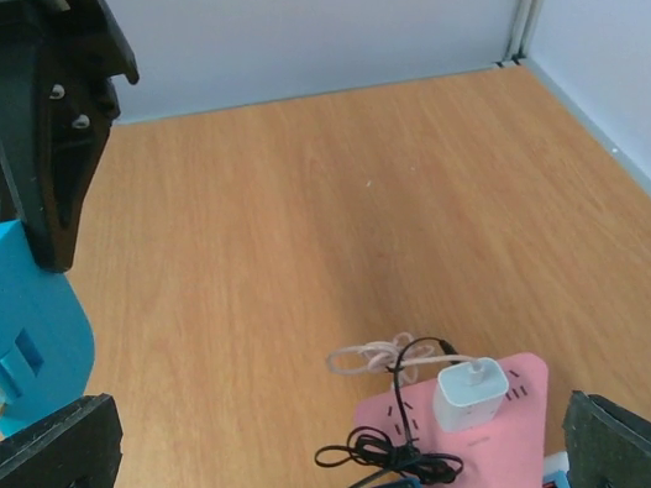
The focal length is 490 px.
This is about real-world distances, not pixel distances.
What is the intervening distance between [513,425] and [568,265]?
0.226 metres

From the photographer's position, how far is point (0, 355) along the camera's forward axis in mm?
139

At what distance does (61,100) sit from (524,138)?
569mm

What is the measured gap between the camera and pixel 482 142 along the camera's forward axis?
2.029ft

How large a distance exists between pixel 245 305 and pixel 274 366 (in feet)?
0.237

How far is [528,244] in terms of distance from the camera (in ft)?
1.656

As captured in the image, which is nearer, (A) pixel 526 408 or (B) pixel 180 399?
(A) pixel 526 408

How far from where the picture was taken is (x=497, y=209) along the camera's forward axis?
54.1cm

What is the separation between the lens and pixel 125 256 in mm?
517

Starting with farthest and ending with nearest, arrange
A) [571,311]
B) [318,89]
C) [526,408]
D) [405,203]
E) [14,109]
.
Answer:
[318,89] > [405,203] > [571,311] > [526,408] > [14,109]

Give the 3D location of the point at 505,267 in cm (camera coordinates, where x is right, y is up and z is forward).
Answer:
(18.3, -2.4, 48.6)

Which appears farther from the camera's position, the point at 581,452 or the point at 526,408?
the point at 526,408

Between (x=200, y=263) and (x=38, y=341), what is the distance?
35.0cm

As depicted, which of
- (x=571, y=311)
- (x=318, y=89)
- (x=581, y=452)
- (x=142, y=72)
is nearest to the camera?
(x=581, y=452)

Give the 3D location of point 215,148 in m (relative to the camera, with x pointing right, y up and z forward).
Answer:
(-0.141, 0.122, 0.631)

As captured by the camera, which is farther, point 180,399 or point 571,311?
point 571,311

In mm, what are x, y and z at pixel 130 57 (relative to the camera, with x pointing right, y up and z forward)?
(-84, 81, 212)

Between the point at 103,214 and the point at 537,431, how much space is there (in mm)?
490

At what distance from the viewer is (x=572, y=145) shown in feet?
2.002

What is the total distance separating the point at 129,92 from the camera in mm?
711

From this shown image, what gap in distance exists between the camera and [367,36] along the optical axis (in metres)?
0.728

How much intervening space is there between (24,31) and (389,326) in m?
0.358

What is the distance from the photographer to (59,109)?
0.188m
